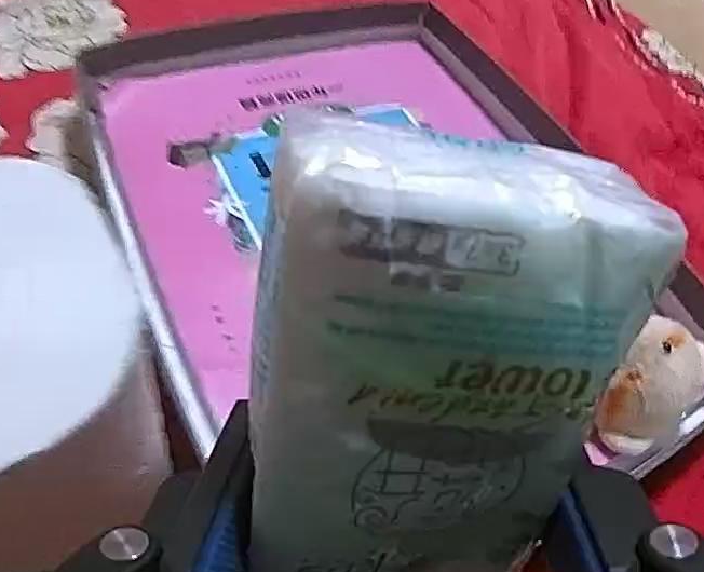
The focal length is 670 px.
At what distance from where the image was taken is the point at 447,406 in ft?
0.26

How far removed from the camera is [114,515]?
171mm

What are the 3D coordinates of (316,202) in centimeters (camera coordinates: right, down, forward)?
(-0.4, -0.9, 7.0)

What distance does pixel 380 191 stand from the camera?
2.73 inches

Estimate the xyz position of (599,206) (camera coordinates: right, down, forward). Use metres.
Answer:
(0.029, -0.009, 0.075)

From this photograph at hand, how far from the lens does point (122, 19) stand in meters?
0.40

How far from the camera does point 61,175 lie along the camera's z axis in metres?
0.15

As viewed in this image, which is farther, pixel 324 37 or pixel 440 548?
pixel 324 37

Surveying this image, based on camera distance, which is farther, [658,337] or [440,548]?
[658,337]

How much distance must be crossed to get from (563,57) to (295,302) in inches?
16.77

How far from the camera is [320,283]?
0.07m

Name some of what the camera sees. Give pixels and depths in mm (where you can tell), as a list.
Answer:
- pink tray (300, 96)
- small plush toy (657, 377): 237 mm
- pale green tissue pack (441, 355): 76 mm

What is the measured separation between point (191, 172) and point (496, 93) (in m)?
0.18

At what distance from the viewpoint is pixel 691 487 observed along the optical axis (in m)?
0.24

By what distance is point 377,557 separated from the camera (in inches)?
3.64

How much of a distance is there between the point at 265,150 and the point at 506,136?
14.0 centimetres

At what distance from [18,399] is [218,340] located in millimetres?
140

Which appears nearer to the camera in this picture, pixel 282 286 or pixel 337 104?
pixel 282 286
